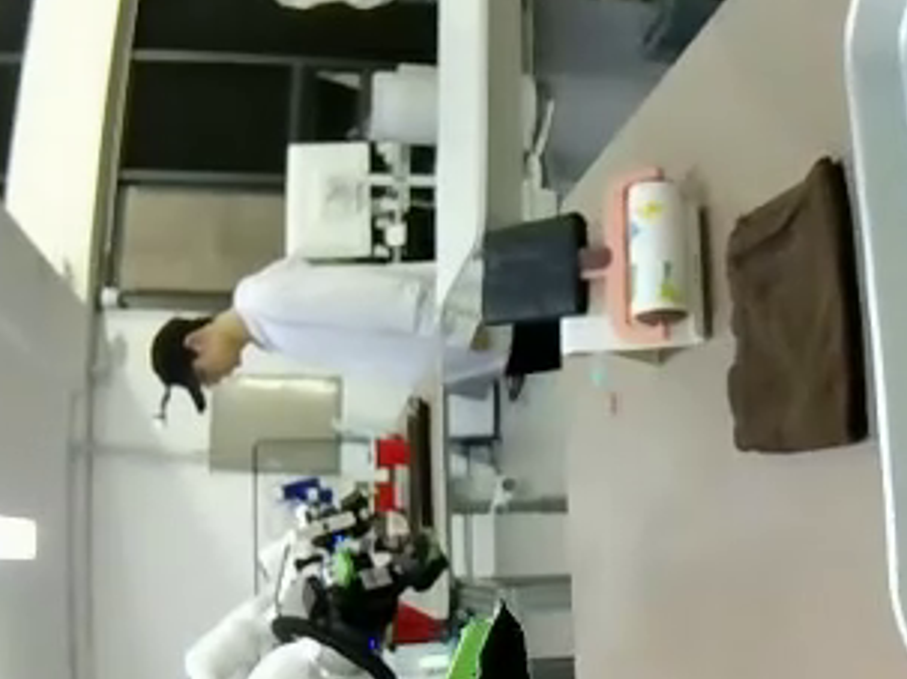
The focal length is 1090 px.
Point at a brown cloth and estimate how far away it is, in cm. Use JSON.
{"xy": [794, 384], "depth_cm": 64.5}
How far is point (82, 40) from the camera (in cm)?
631.4
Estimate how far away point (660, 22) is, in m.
2.44
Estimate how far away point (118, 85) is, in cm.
649.7
